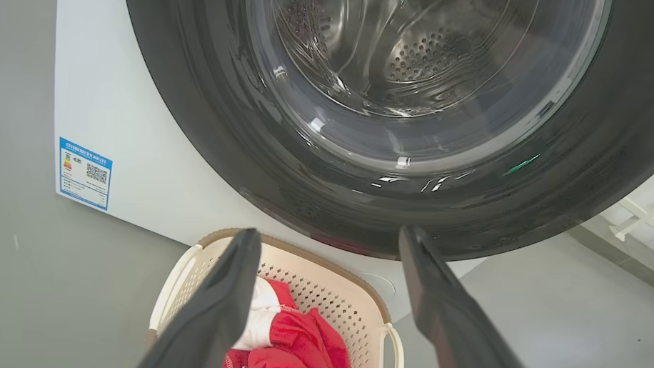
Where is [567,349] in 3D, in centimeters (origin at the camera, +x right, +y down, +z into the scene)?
(79.3, 54.5, 105.8)

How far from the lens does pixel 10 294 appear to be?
0.417 metres

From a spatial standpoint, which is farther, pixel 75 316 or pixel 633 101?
pixel 75 316

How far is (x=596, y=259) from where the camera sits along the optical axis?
5.153ft

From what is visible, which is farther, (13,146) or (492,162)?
(13,146)

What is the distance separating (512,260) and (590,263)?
2.011ft

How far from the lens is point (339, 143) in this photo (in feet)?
1.424

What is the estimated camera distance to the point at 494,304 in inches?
39.13

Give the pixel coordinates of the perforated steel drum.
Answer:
(428,54)

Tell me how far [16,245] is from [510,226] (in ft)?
2.057

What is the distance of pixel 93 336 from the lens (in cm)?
43.6

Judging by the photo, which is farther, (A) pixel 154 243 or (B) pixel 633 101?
(A) pixel 154 243

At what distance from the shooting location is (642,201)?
4.869 feet

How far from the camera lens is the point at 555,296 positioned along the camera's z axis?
1.215 meters

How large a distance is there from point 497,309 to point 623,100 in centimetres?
85.7

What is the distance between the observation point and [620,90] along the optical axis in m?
0.307

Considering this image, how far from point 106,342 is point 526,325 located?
3.632ft

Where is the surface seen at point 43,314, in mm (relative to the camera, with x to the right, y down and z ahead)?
(-352, 163, 423)
